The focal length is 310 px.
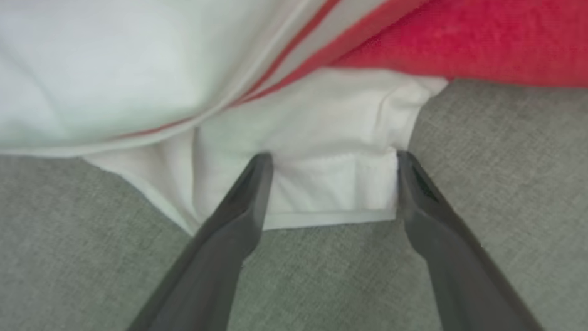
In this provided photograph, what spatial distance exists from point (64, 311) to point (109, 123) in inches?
3.36

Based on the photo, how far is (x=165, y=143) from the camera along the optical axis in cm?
8.9

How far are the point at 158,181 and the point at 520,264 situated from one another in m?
0.118

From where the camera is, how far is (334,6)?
7.0cm

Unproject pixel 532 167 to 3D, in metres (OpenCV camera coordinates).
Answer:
(0.075, 0.001, 0.089)

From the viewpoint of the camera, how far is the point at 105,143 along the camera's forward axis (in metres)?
0.073

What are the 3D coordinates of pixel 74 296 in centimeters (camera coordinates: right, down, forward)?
(-7.4, 4.4, 10.9)

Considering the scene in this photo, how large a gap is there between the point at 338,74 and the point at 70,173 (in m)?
0.087

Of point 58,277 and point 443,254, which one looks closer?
point 443,254

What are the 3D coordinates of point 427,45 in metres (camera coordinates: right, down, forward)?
(0.035, -0.032, 0.075)

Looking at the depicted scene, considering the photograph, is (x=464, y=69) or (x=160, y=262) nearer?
(x=464, y=69)

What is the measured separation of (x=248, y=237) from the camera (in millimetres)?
83

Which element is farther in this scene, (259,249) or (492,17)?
(259,249)

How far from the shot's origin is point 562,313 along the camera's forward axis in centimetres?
10.3

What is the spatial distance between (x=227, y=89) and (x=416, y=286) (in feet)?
0.280

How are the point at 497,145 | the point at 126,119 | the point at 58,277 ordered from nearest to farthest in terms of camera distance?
1. the point at 126,119
2. the point at 497,145
3. the point at 58,277

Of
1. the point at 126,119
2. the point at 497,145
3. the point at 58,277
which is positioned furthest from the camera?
the point at 58,277

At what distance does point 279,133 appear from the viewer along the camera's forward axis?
9.3cm

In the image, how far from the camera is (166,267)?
103mm

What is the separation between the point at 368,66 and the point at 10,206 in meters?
0.122

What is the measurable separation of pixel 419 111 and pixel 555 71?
36 mm

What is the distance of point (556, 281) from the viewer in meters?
0.099

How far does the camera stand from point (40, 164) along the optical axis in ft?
0.326
